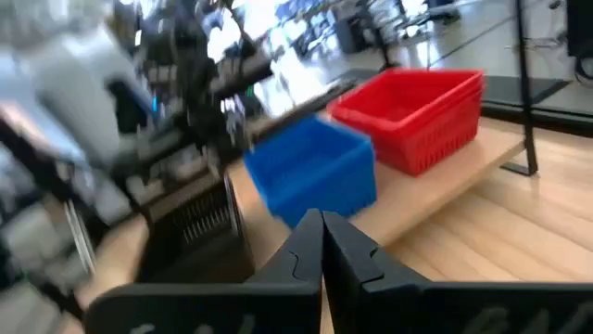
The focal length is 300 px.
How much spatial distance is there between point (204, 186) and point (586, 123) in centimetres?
44.8

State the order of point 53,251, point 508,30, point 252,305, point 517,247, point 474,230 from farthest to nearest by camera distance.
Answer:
point 508,30 → point 53,251 → point 474,230 → point 517,247 → point 252,305

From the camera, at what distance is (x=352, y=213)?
31.3 centimetres

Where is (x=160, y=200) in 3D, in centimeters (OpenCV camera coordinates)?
(-33.0, 7.4, 74.4)

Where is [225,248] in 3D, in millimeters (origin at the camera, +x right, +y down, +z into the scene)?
(-59, 67, 260)

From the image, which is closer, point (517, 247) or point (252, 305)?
point (252, 305)

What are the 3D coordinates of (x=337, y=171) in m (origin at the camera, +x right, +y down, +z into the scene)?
(0.040, 0.000, 0.275)

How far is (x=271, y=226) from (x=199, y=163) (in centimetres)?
52.3

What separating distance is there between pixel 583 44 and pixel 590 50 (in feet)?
0.26

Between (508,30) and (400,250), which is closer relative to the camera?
(400,250)

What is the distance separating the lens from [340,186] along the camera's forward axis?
286 mm

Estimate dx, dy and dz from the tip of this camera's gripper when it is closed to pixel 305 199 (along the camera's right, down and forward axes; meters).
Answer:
(0.000, 0.007, 0.166)

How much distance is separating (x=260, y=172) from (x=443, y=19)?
551.4 centimetres

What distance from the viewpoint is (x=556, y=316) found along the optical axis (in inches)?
1.42

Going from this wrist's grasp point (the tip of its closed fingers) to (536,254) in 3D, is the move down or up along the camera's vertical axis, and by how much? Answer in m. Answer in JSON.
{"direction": "down", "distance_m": 0.050}

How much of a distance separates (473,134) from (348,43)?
5306 mm

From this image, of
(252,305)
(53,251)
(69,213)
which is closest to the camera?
(252,305)

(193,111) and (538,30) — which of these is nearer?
(193,111)

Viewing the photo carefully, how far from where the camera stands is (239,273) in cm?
28.4

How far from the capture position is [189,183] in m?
0.75

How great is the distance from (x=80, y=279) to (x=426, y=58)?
3.98 m

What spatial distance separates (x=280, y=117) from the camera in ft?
2.85

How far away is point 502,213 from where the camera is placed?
289mm

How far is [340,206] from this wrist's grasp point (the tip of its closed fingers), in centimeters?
19.4

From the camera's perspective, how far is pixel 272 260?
6.8 cm

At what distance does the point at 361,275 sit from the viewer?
2.47 inches

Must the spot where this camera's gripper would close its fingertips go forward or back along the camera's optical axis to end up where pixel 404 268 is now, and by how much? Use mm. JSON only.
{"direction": "back", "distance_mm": 45}
